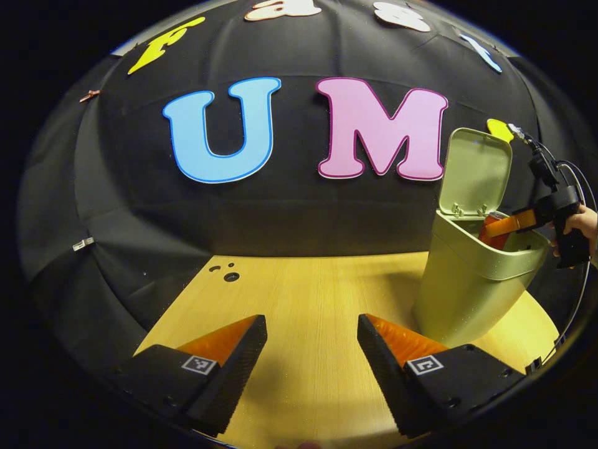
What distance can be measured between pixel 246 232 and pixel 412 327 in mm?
550

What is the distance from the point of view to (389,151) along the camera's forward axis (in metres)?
0.43

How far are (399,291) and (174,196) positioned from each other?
2.396 ft

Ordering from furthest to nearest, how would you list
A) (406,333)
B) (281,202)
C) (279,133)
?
(281,202), (279,133), (406,333)

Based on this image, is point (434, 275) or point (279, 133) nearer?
point (434, 275)

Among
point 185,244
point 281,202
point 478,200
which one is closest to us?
point 478,200

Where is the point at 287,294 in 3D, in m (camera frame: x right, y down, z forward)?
(-0.033, 0.213, 0.509)

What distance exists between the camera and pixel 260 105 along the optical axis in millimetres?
392

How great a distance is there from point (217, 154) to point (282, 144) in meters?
0.17

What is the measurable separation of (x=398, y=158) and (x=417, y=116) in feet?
0.48

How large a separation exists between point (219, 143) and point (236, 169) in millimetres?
92

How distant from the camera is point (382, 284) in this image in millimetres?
504

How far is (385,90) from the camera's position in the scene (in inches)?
13.80

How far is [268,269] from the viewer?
62.8 centimetres

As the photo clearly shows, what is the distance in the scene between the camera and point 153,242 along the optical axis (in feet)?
1.98

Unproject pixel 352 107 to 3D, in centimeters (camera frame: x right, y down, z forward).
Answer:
(12.3, -31.7, 38.5)

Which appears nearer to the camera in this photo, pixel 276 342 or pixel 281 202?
pixel 276 342

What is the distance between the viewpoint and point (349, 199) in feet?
1.70

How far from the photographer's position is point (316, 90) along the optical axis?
37.2cm

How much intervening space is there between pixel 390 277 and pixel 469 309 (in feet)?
1.13

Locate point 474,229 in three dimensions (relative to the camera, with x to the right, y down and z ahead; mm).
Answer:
(399, 10, 322)

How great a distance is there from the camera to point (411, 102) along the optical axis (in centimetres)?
35.4
